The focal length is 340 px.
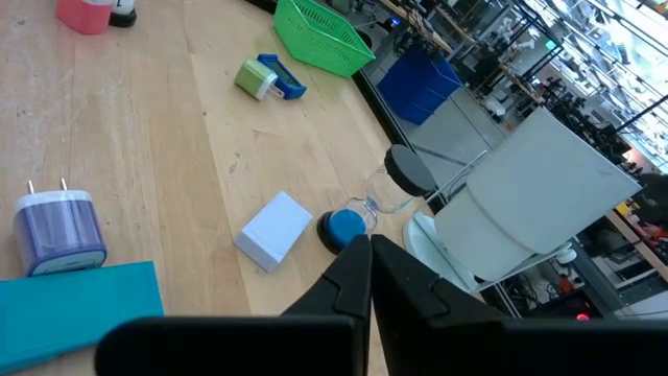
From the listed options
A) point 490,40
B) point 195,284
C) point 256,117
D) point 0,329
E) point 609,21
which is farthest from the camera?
point 490,40

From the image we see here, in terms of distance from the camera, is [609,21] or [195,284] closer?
[195,284]

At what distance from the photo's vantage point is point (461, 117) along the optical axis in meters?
4.627

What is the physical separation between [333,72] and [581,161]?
388 mm

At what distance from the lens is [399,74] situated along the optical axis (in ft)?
10.181

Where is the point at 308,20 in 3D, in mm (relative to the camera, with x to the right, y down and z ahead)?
(-46, -278, 555)

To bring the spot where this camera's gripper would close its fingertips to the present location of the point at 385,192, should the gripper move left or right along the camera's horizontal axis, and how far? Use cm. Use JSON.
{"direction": "right", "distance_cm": 2.8}

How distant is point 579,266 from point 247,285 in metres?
1.748

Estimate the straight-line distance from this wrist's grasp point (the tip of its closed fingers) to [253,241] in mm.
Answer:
142

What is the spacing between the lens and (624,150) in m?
3.450

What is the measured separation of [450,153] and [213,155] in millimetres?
3372

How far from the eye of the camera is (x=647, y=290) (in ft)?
5.394

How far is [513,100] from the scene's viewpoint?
4.834 metres

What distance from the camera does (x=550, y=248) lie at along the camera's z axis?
0.997 ft

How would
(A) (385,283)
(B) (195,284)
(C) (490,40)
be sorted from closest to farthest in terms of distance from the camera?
(A) (385,283) < (B) (195,284) < (C) (490,40)

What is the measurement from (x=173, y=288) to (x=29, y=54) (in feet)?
0.636

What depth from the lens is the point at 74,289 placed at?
150 millimetres

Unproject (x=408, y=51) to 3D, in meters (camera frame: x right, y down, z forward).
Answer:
(0.648, -1.236, 3.026)

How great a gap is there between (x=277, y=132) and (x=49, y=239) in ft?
0.765

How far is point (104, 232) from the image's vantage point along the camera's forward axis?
0.191 m

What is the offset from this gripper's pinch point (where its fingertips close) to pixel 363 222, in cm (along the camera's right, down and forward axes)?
(1.3, 1.0, 18.5)

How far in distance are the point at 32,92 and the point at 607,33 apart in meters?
5.359

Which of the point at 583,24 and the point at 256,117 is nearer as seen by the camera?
the point at 256,117

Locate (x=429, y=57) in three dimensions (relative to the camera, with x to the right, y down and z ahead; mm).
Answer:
(792, -1119, 2869)

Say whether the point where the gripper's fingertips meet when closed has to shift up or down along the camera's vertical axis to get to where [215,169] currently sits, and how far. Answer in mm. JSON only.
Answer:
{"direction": "up", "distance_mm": 35}

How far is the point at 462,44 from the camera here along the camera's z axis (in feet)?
16.699

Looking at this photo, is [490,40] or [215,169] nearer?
[215,169]
